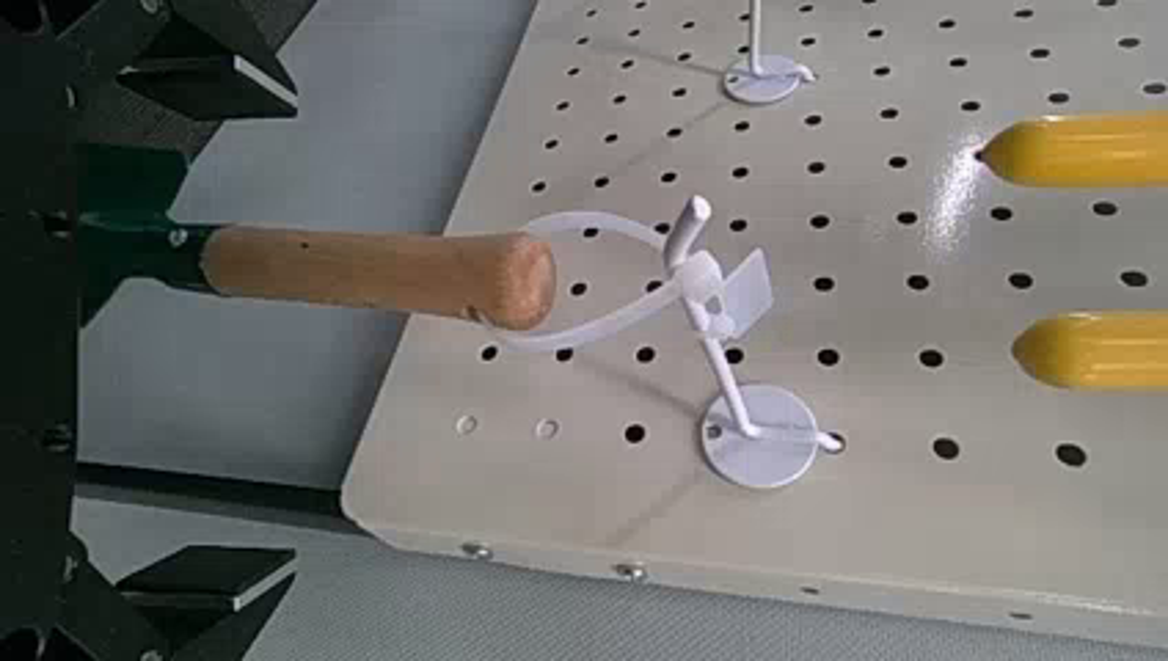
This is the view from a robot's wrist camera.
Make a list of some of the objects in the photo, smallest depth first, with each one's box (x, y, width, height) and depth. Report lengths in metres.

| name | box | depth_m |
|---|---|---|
| yellow tool handle | [1014, 311, 154, 80] | 0.084 |
| white pegboard hook | [664, 196, 96, 242] | 0.092 |
| yellow tool handle | [981, 113, 187, 74] | 0.094 |
| yellow tool handle | [201, 226, 355, 104] | 0.114 |
| white metal pegboard | [344, 0, 824, 647] | 0.156 |
| white pegboard hook | [724, 0, 91, 105] | 0.265 |

